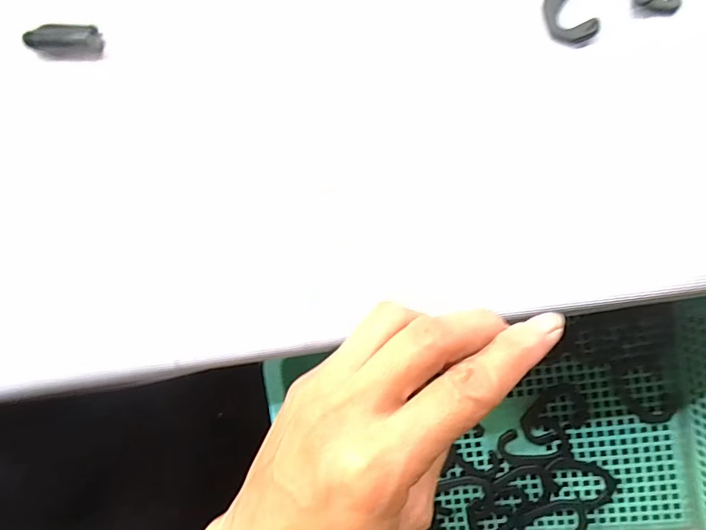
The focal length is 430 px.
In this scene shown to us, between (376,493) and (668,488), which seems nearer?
(376,493)

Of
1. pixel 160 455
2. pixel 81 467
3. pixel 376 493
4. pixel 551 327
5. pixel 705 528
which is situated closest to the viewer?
pixel 376 493

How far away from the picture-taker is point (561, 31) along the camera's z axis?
0.191 meters

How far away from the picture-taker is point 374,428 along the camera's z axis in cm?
13.1

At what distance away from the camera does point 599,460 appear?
331 millimetres

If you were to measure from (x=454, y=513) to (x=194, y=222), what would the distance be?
0.813 meters

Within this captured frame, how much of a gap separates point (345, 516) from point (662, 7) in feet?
0.776

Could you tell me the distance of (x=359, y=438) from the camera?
12.8cm

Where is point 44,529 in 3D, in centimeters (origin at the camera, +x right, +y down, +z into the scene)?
(-28.4, 24.4, 39.7)

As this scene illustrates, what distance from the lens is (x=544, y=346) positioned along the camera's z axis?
5.67 inches

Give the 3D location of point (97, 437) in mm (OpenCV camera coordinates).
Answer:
(-283, 191, 478)

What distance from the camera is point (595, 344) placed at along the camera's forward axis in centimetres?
32.5

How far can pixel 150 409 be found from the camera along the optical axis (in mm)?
563

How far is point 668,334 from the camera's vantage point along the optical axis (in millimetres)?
315

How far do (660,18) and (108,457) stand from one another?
0.610 meters

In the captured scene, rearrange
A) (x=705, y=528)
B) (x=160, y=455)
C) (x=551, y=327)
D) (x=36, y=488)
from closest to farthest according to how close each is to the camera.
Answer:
(x=551, y=327)
(x=705, y=528)
(x=36, y=488)
(x=160, y=455)

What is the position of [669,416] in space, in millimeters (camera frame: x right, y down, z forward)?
(235, 113, 319)

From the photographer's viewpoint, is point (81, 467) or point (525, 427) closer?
point (525, 427)

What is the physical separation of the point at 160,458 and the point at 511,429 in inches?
18.14

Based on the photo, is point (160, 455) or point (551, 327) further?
point (160, 455)

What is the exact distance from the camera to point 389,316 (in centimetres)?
15.8

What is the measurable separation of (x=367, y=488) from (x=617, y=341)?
0.909ft

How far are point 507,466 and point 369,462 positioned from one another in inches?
10.55
